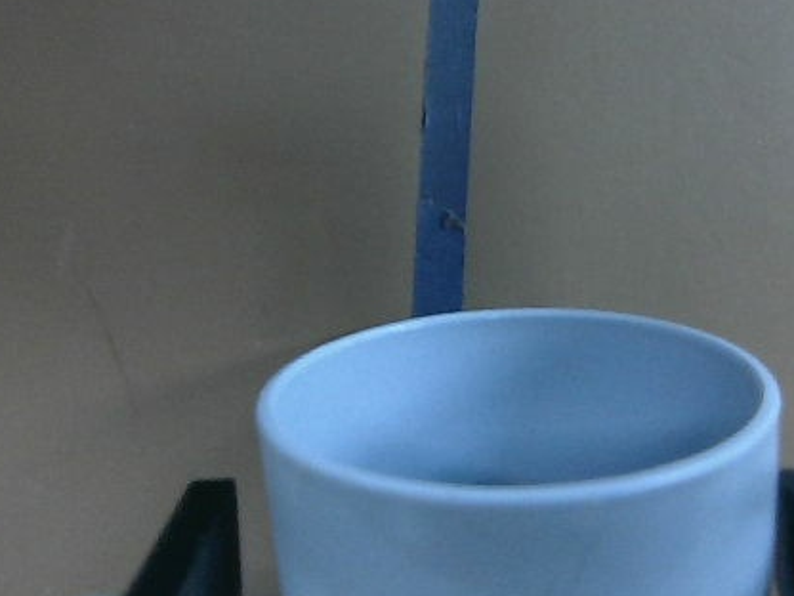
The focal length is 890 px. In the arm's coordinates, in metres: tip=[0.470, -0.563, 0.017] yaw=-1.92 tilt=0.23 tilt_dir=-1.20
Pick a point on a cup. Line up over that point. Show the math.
Cup: pixel (483, 470)
Where the gripper would land: (501, 495)
Gap right in the image ≈ 0.000 m
Gap up in the image ≈ 0.000 m
Image right, in the arm's axes = (cos(yaw), sin(yaw)) = (cos(-1.92), sin(-1.92)) = (-0.342, -0.940)
Image up, in the arm's axes = (-sin(yaw), cos(yaw)) = (0.940, -0.342)
Move = gap right × image right + gap up × image up = 0.000 × (-0.342, -0.940) + 0.000 × (0.940, -0.342) = (0.000, 0.000) m
Goal = tip + move = (0.470, -0.563) + (0.000, 0.000) = (0.470, -0.563) m
Distance to move = √(0.000² + 0.000²) = 0.000 m
Lined up before the move (within 0.02 m)? 0.000 < 0.02, so yes
